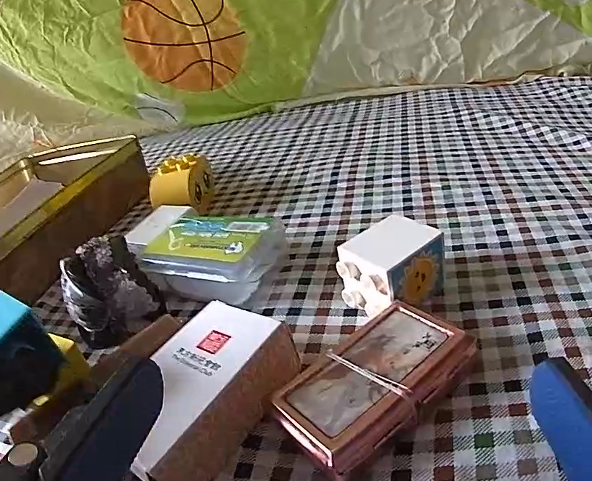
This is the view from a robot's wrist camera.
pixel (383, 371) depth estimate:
5.9in
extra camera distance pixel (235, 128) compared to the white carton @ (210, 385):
15.1in
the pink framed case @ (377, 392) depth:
5.6in
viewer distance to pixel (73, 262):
8.5in
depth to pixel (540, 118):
14.8in
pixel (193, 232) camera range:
10.0in
